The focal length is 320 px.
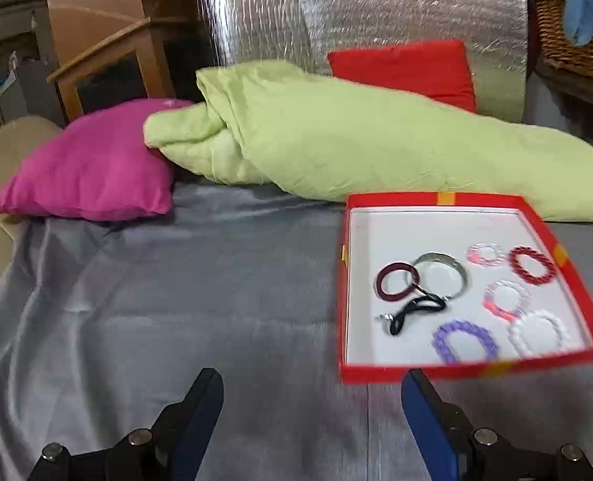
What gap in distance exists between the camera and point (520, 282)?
0.29 meters

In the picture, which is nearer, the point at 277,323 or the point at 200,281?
the point at 277,323

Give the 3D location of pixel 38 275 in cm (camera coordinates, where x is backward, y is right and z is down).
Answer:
(-42.0, -44.6, 3.9)

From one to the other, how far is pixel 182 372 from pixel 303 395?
0.12m

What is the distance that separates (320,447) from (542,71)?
1155 millimetres

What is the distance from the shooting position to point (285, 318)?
320mm

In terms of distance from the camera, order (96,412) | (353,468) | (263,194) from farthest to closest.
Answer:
(263,194), (96,412), (353,468)

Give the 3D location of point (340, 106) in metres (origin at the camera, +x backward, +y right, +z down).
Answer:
(-0.426, 0.059, -0.193)

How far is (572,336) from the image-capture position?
0.721ft

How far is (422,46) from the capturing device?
77.1 centimetres

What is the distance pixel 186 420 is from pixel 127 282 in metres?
0.41

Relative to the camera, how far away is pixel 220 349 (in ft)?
0.98

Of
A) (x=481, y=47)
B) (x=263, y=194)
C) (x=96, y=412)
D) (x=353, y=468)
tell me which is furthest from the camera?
(x=481, y=47)

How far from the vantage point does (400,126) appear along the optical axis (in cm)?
40.4

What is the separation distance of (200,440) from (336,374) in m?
0.20

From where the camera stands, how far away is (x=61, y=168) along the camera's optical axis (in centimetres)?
46.3

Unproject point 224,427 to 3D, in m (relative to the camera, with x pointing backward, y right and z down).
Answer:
(-0.227, -0.062, 0.152)

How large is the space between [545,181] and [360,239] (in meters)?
0.30

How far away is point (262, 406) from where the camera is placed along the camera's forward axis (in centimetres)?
24.0

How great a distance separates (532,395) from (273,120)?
0.45 metres

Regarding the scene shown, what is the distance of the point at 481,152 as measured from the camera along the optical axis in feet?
1.27

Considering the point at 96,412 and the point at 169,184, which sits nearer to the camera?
the point at 96,412

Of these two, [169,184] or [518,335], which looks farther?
[169,184]
